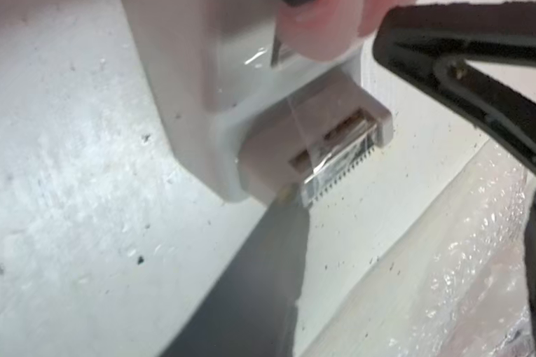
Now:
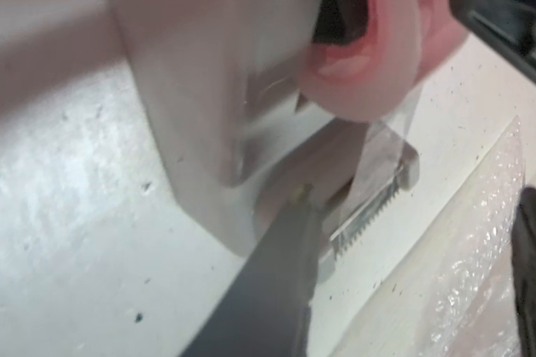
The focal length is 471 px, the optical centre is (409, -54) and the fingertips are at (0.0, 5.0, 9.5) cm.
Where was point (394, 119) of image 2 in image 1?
[361, 76]
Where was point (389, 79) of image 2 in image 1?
[343, 24]
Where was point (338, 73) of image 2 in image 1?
[302, 23]
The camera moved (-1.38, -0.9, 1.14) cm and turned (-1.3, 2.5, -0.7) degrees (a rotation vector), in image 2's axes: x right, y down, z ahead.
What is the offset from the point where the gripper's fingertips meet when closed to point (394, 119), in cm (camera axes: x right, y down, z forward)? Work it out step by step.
In image 1: (361, 76)
Lens distortion: small
Without the rotation = (361, 76) rotated by (1.3, -2.5, 0.7) degrees = (339, 65)
Parallax in x = 339 − 394 = -55 px
Pixels from centre = 339 − 409 = -70 px
Depth = (focal length × move right − pixels from centre × move ahead) ÷ parallax = (471 × (-1.38) − (-70) × 1.14) ÷ (-55) = (-649.98 − (-79.8)) ÷ (-55) = -570.18 ÷ (-55) = 10.4 cm
Right of the camera ≈ -0.3 cm
Down from the camera ≈ 3.6 cm
Offset = (right, down, depth) − fingertips = (-0.3, 3.6, 10.4) − (0.0, 5.0, 9.5) = (-0.3, -1.4, 0.9) cm
Would the fingertips close on that exact spot? maybe
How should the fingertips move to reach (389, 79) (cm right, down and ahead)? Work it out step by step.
In image 1: (343, 24)
Lens distortion: small
Without the rotation = (343, 24) rotated by (1.3, -2.5, 0.7) degrees = (321, 13)
Parallax in x = 321 − 389 = -68 px
Pixels from centre = 321 − 409 = -88 px
Depth = (focal length × move right − pixels from centre × move ahead) ÷ parallax = (471 × (-1.38) − (-88) × 1.14) ÷ (-68) = (-649.98 − (-100.32)) ÷ (-68) = -549.66 ÷ (-68) = 8.1 cm
Right of the camera ≈ -0.4 cm
Down from the camera ≈ 2.1 cm
Offset = (right, down, depth) − fingertips = (-0.4, 2.1, 8.1) − (0.0, 5.0, 9.5) = (-0.4, -2.9, -1.4) cm
Would the fingertips close on that exact spot? no
